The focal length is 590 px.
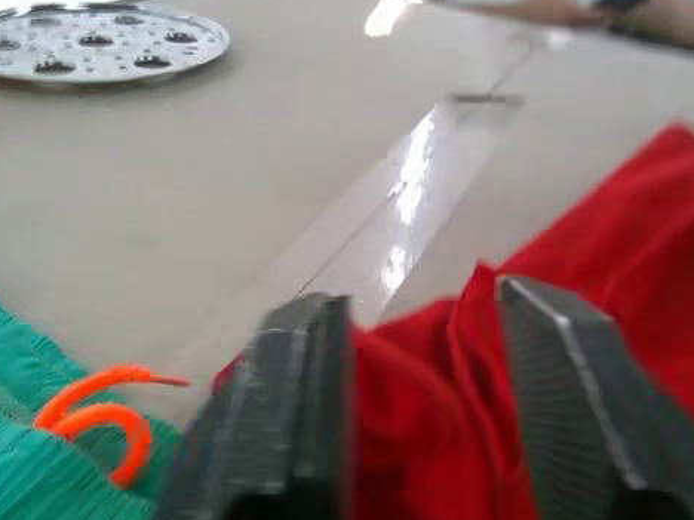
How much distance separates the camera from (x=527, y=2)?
0.907 metres

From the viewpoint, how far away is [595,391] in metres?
0.064

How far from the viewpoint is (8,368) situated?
0.201 m

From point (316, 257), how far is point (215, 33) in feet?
1.108

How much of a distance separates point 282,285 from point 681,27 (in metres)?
0.901

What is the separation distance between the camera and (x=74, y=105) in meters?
0.434

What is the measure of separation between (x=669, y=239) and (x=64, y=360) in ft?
0.795

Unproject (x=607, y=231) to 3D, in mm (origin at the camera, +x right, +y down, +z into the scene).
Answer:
(113, -12, 250)

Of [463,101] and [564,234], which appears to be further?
[463,101]

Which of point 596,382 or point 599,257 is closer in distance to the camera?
point 596,382

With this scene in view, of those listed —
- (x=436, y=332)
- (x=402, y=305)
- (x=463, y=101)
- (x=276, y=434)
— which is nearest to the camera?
(x=276, y=434)

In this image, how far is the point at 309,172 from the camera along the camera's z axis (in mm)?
359

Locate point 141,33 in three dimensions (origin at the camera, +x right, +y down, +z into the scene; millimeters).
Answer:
(-179, -197, 515)

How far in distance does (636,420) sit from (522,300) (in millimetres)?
31

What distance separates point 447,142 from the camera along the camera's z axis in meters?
0.407

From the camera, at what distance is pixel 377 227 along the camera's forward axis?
308 millimetres

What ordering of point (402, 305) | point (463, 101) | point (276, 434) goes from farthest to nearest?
1. point (463, 101)
2. point (402, 305)
3. point (276, 434)

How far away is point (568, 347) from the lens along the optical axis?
70 mm

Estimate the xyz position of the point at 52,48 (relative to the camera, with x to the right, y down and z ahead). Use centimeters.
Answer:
(-22.8, -16.4, 45.9)

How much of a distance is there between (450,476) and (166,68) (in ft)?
1.315

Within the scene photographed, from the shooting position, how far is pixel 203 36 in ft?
1.735

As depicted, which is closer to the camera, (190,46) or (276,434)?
(276,434)

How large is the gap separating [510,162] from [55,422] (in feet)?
1.025
